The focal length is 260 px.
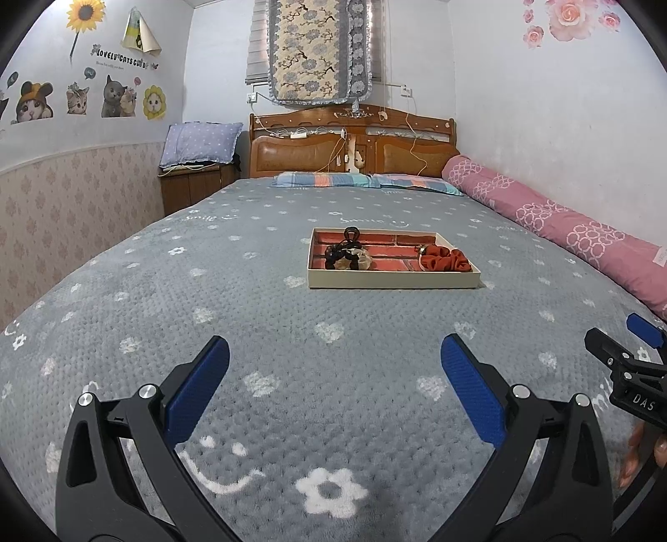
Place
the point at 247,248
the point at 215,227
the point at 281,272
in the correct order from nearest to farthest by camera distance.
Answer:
the point at 281,272, the point at 247,248, the point at 215,227

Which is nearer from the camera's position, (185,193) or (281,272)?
(281,272)

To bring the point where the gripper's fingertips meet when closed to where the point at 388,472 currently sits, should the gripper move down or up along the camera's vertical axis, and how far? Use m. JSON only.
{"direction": "down", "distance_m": 0.134}

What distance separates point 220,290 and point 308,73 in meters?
2.077

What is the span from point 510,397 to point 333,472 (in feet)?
0.551

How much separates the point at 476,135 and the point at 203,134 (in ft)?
7.151

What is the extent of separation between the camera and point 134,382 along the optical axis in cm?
20.6

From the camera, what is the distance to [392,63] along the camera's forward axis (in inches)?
67.35

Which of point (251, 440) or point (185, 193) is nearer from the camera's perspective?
point (251, 440)

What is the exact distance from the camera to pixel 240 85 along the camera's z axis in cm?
178.1

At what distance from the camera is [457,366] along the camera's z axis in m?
0.096

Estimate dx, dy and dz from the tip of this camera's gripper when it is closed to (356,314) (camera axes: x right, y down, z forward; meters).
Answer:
(0.034, 0.038, 0.247)

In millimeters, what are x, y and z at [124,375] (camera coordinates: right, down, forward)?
(-249, 131, 209)

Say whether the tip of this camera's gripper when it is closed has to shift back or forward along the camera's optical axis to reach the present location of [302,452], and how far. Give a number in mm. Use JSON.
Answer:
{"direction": "forward", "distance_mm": 45}

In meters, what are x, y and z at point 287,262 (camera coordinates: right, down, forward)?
(-0.097, -0.006, 0.537)

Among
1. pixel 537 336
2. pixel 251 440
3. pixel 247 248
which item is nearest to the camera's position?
pixel 251 440

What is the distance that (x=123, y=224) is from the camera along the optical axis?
1325 mm

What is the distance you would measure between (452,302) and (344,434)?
0.303 metres

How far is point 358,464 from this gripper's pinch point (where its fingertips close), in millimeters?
136

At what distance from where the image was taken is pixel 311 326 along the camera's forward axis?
0.351 metres

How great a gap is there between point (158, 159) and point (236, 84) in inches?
37.56

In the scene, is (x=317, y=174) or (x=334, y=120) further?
(x=334, y=120)

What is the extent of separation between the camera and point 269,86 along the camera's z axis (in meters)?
1.760

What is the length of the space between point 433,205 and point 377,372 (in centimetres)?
114.5

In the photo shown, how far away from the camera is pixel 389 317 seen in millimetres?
373

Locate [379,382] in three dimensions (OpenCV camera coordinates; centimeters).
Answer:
(5.0, 12.9, 26.1)

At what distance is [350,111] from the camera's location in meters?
1.893
